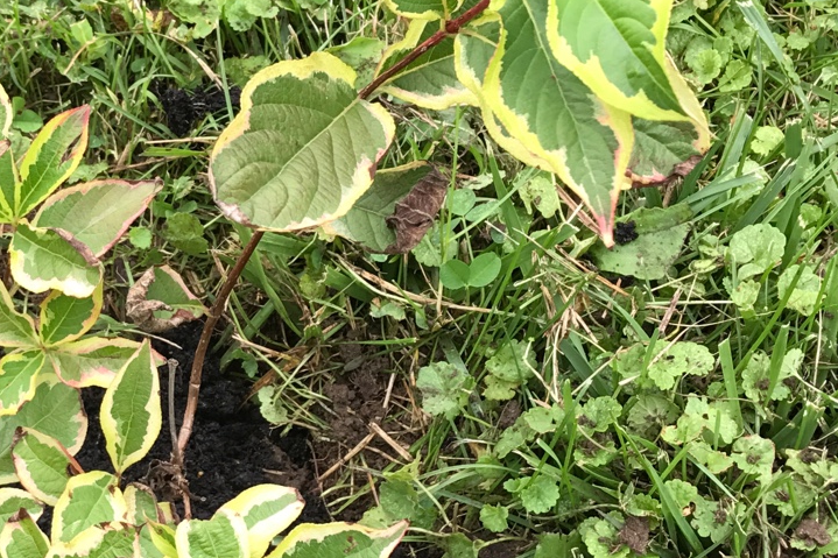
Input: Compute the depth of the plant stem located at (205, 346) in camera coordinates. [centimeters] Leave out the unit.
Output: 62.6
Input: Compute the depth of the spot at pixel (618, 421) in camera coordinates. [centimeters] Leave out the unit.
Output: 64.2
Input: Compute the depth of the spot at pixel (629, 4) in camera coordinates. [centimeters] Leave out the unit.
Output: 43.4
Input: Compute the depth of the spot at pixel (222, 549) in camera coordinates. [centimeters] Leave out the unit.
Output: 52.1
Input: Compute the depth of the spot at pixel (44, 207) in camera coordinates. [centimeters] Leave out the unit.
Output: 55.8
